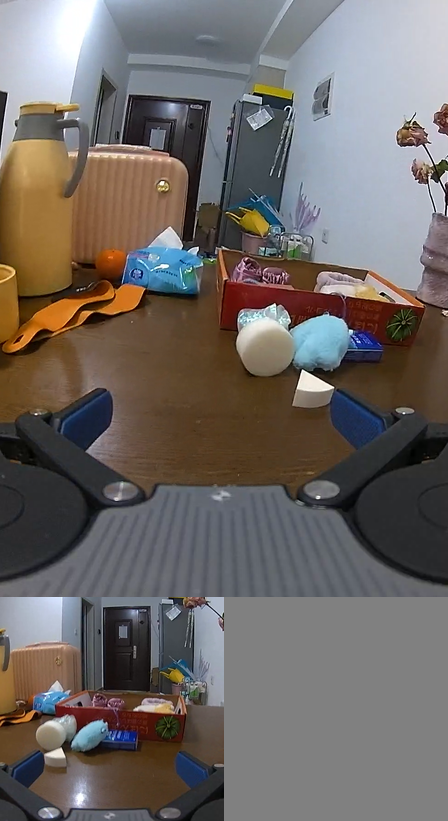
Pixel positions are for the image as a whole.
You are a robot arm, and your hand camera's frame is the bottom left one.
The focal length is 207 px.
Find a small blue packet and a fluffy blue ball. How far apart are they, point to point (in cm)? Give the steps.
Small blue packet: pixel (120, 739), depth ≈ 41.9 cm
Fluffy blue ball: pixel (89, 735), depth ≈ 40.2 cm
Gap in the image plane ≈ 6.3 cm
Depth gap = 41.9 − 40.2 = 1.7 cm
Straight-line distance = √(gap in the image plane² + depth gap²) = √(6.3² + 1.7²) = 6.5 cm
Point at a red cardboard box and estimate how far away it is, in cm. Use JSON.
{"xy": [124, 724], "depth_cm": 47.2}
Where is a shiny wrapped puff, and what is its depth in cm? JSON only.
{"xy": [68, 723], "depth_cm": 44.4}
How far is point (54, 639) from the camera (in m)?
2.875
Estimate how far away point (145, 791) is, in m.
0.286
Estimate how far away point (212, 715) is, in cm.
65.1
